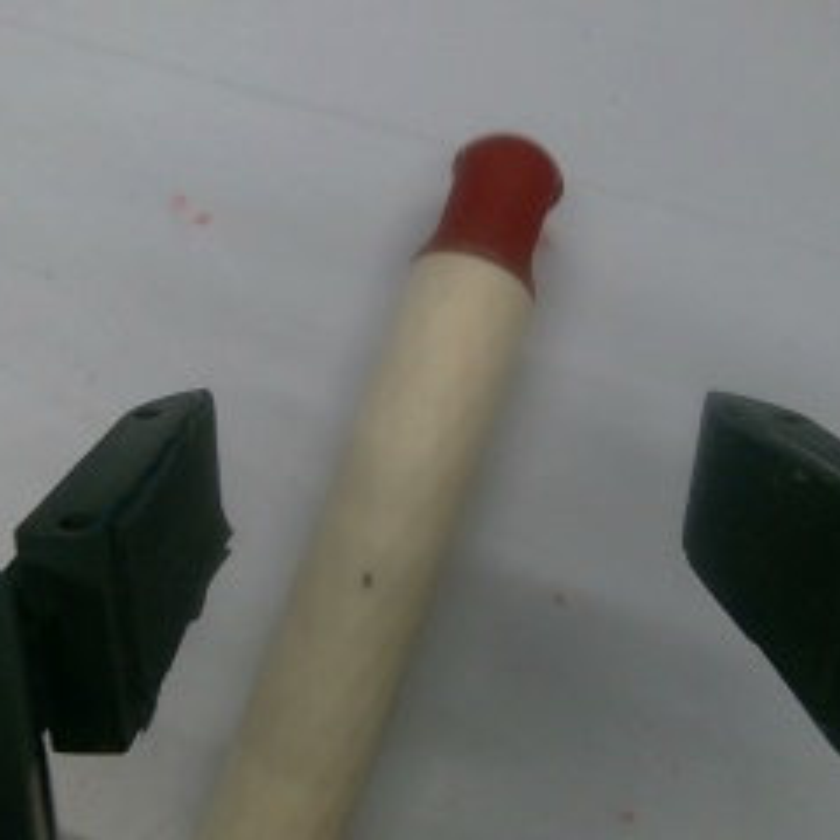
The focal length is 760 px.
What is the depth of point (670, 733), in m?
0.131
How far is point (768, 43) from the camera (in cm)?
18.2
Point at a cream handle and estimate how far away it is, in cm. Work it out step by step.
Location: (390, 526)
Endpoints: (332, 476), (457, 523)
Apparent size = √((457 − 332)² + (523 − 476)²) = 134 px
Real size ≈ 2.3 cm
Distance from the camera = focal length × real size / apparent size = 760 × 2.3 / 134 = 13.0 cm
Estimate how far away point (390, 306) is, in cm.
15.3
